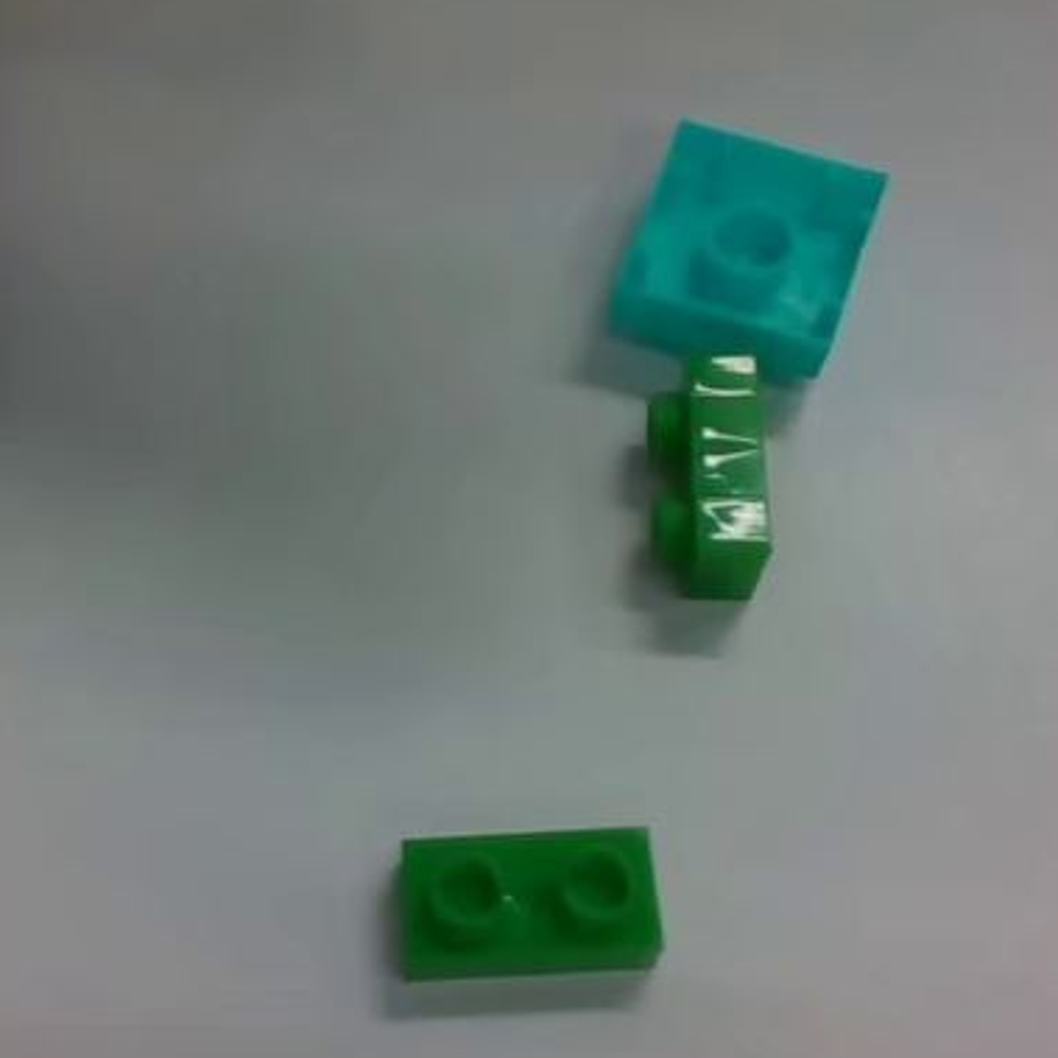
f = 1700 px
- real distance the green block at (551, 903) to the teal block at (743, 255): 0.103 m
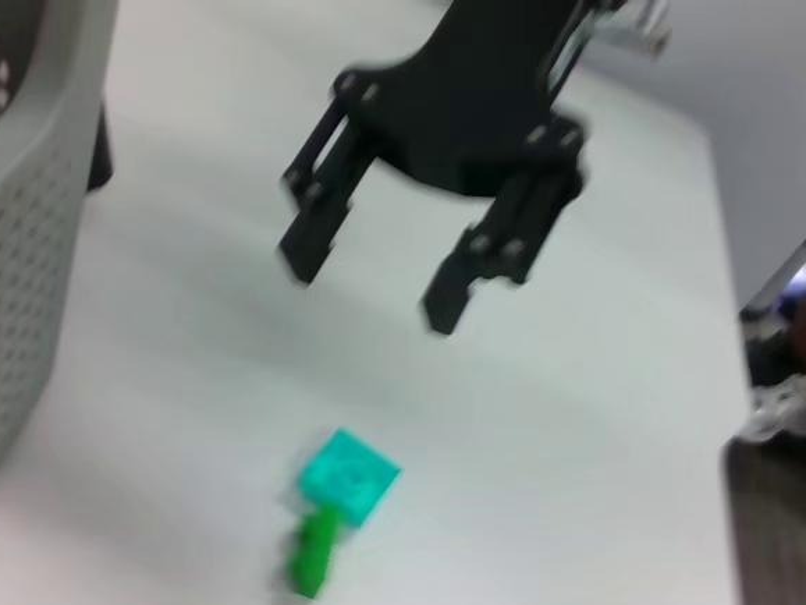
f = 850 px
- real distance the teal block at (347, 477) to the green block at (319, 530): 0.034 m
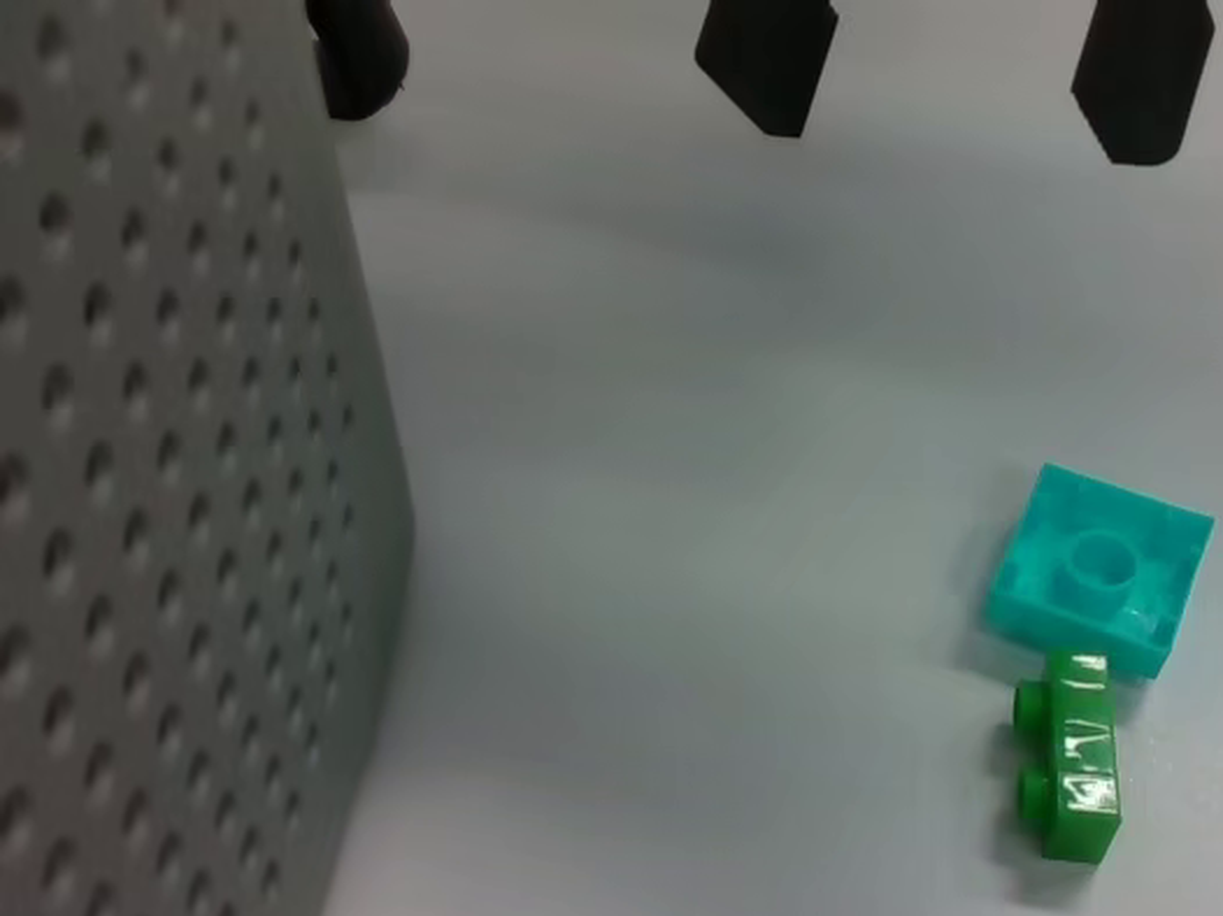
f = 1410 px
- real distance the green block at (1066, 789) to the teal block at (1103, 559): 0.050 m
